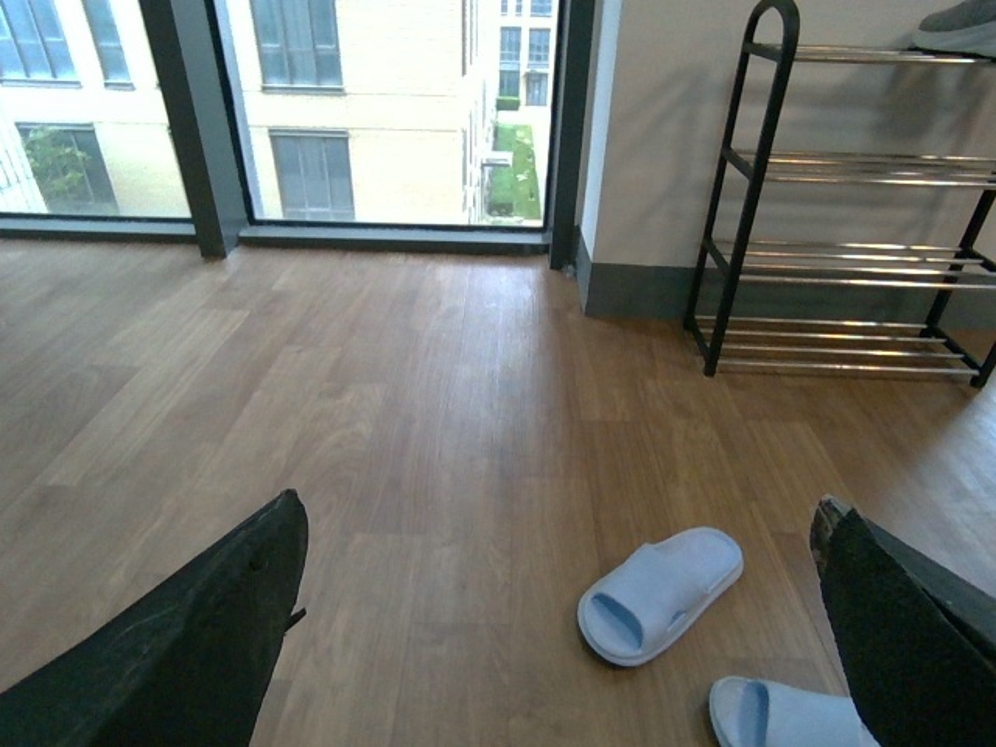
Tearing strips off a print of this image starting at its bottom, which of the slipper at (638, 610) or the grey knit sneaker is torn away first? the slipper
Seen from the camera, does reaching the slipper from its right put the hand between the grey knit sneaker and the slipper? yes
In the camera image, the slipper is present on which side of the grey knit sneaker: right or left? left
